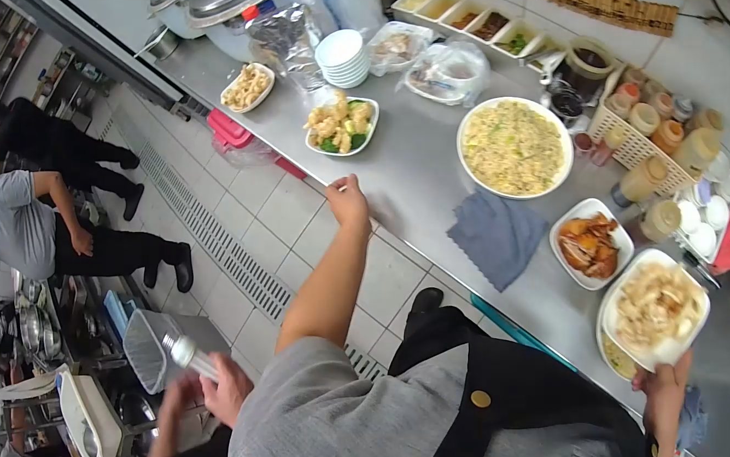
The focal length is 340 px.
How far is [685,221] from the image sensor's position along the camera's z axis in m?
0.463

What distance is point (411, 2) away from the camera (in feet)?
2.558

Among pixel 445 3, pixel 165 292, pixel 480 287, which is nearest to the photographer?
pixel 480 287

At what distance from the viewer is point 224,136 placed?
4.059 ft

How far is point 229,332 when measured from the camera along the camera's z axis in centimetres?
167.3

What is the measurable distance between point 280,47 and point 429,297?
41.91 inches

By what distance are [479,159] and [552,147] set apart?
152 mm

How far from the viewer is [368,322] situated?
144.9cm

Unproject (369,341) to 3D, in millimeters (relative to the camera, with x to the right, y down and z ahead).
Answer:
(12, 495, 1426)

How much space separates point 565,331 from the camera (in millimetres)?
560

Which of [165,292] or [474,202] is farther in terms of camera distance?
[165,292]

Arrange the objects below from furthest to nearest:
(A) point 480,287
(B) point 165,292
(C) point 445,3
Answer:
(B) point 165,292 > (C) point 445,3 > (A) point 480,287

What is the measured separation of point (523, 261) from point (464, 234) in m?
0.126

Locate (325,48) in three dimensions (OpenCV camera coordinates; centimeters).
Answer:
(-10.9, -42.4, 71.2)

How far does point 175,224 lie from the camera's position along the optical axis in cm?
195.0

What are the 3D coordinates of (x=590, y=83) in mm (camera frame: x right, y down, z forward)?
(486, -351, 586)

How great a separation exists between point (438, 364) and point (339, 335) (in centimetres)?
21.5

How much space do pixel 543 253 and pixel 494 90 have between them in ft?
1.371

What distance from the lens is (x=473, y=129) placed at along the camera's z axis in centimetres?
64.7

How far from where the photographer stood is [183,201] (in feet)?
6.557

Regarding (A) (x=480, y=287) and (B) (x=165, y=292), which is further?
(B) (x=165, y=292)

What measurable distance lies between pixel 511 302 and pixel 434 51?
1.888 ft
